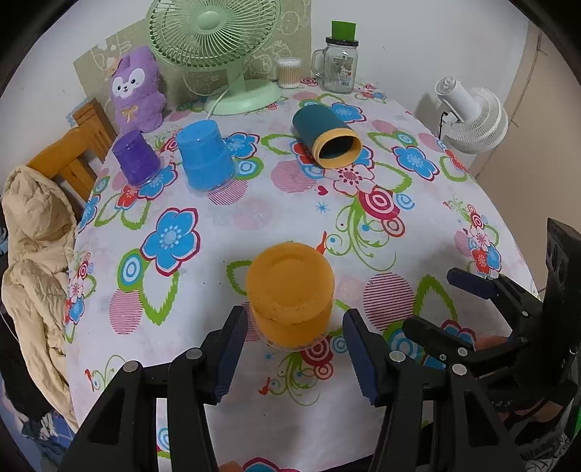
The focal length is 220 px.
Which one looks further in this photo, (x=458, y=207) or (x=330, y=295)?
(x=458, y=207)

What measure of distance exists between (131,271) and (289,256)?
0.714ft

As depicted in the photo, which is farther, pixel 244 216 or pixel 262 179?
pixel 262 179

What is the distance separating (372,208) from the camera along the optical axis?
0.254m

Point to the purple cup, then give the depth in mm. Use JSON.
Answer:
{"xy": [136, 158], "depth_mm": 253}

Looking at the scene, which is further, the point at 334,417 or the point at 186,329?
the point at 186,329

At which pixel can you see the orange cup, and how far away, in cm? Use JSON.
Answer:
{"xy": [291, 294], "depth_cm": 12.5}

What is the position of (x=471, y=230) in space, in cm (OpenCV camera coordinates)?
(25.2, -3.2, 23.9)

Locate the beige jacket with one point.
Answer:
(35, 261)

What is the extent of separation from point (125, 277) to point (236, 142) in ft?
0.854

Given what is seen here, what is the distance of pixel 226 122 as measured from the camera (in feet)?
1.178

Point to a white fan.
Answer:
[472,116]

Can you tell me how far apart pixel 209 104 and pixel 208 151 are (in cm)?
27.7

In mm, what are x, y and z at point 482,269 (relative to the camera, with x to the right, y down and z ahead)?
(247, 22, 212)

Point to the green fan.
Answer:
(222, 47)

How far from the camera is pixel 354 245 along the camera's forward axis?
0.232m

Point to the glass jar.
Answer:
[336,62]

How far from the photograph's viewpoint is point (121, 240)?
0.245 meters

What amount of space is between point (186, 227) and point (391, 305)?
0.246 meters

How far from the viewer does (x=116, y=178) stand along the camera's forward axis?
0.311 metres

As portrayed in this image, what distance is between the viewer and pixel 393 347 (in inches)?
7.16

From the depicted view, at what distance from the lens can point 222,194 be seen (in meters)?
0.270

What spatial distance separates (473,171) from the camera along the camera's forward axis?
0.852 meters
